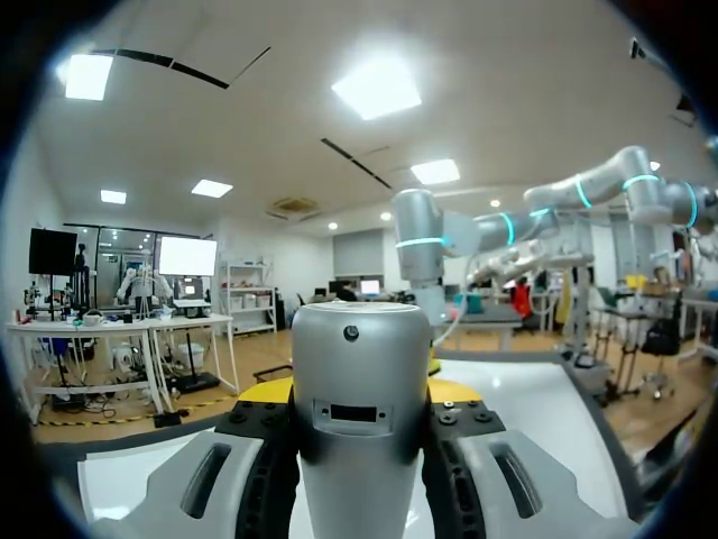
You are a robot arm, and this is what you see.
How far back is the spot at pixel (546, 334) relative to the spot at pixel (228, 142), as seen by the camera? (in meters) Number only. 1.26
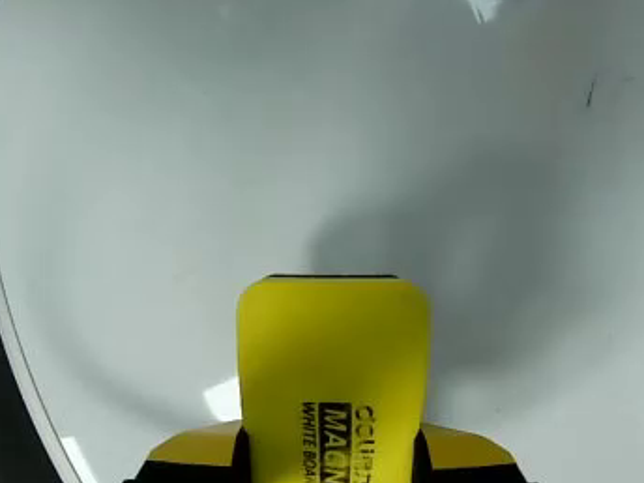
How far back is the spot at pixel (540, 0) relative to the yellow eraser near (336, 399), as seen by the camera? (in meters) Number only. 0.06
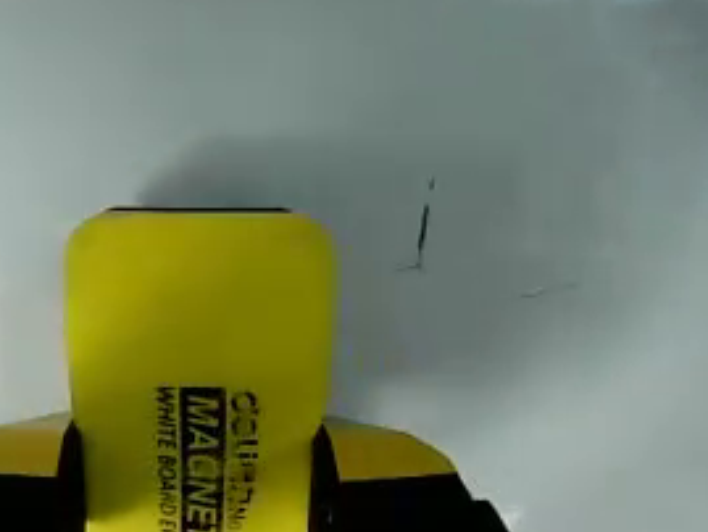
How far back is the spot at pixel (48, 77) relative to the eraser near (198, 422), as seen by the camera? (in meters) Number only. 0.02
